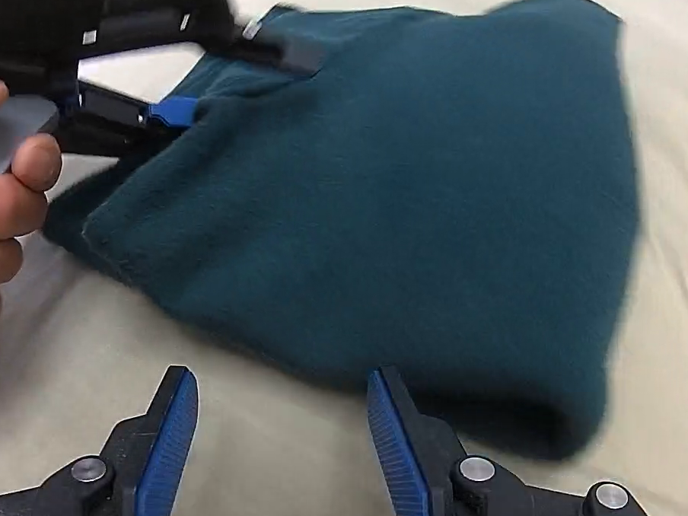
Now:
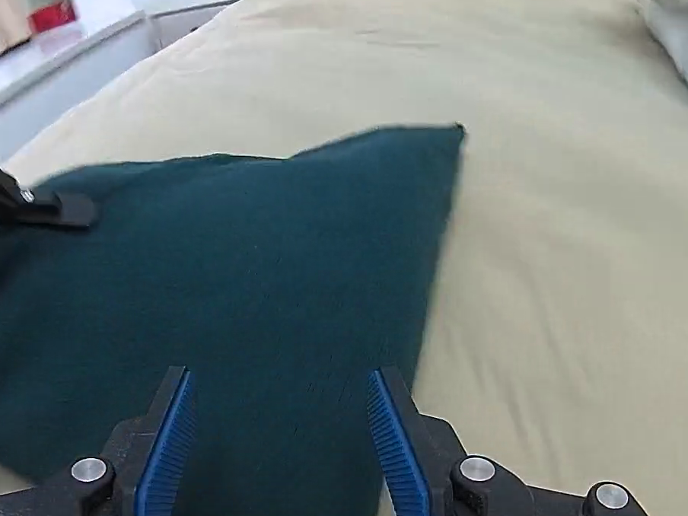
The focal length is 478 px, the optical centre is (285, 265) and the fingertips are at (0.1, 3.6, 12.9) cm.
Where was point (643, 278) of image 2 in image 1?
out of view
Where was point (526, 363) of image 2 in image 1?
out of view
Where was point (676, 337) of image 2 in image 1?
out of view
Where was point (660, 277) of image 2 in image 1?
out of view
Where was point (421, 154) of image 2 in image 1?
[598, 31]
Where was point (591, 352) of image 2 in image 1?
out of view
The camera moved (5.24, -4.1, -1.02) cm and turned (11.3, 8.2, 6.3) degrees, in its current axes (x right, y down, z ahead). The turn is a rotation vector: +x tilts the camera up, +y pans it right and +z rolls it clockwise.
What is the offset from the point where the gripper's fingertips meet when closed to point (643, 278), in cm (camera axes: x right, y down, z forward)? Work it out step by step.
Same point in image 1: out of view, so can't triangulate
Estimated depth ≈ 22.2 cm
Right of the camera ≈ 21.0 cm
Down from the camera ≈ 0.7 cm
Offset = (right, down, depth) - fingertips = (21.0, 0.7, 22.2) - (0.1, 3.6, 12.9) = (20.9, -2.9, 9.3) cm
Would the fingertips close on that exact spot? no
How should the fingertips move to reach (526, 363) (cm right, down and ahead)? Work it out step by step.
Same point in image 1: out of view, so can't triangulate
Estimated depth ≈ 20.3 cm
Right of the camera ≈ 11.4 cm
Down from the camera ≈ 4.7 cm
Offset = (right, down, depth) - fingertips = (11.4, 4.7, 20.3) - (0.1, 3.6, 12.9) = (11.3, 1.1, 7.4) cm
Would the fingertips close on that exact spot? no
